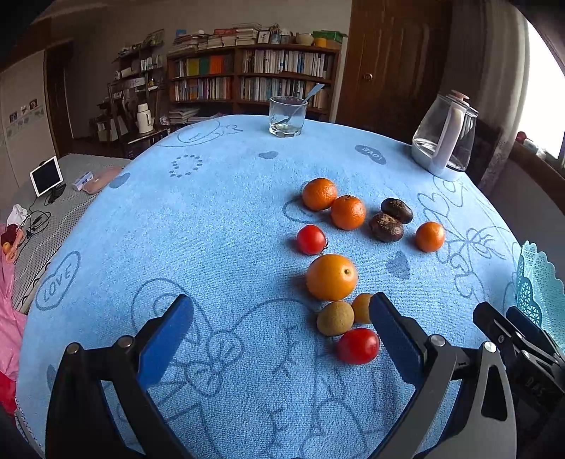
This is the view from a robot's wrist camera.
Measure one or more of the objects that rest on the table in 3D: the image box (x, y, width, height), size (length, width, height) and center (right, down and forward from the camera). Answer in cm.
- orange fruit: [305, 254, 53, 48]; [3.4, 2.7, 3.7]; [3.4, 4.2, 15.8] cm

